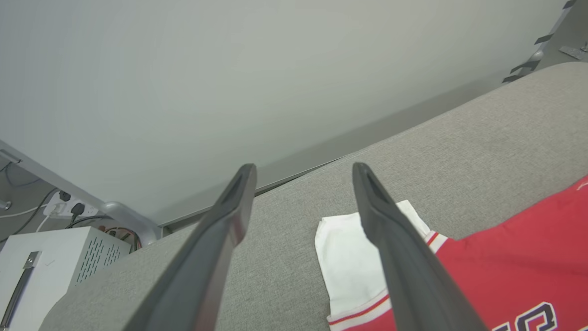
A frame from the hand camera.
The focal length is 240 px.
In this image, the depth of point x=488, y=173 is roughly 13.2 inches.
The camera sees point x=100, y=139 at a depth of 16.2 inches.
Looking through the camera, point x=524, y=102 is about 16.6 inches away.
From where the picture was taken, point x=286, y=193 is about 14.6 inches away.
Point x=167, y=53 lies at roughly 13.3 inches from the camera.
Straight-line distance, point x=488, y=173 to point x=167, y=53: 19.2 inches.
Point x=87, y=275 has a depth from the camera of 22.3 inches.
